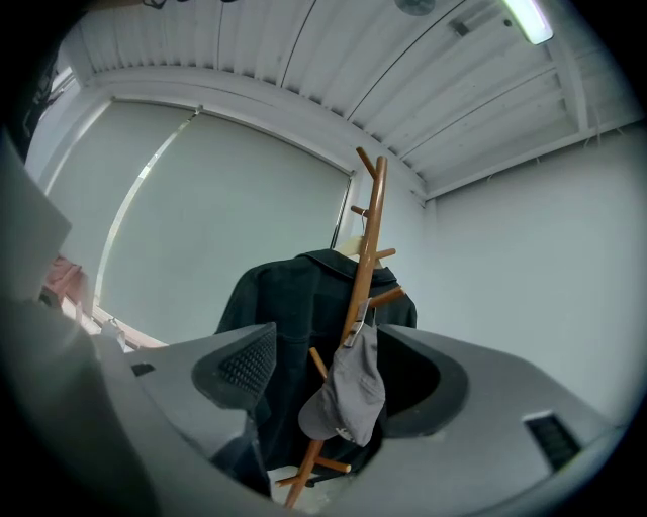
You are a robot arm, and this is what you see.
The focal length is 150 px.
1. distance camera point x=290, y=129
130.0 centimetres
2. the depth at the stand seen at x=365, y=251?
32.0 centimetres
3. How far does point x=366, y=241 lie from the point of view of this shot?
32.7 centimetres
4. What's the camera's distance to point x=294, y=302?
28.1 centimetres
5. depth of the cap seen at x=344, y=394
17.6 centimetres
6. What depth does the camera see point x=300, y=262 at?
29.6 centimetres
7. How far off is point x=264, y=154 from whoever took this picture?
127.7 centimetres
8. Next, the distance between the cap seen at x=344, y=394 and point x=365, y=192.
146.7 centimetres
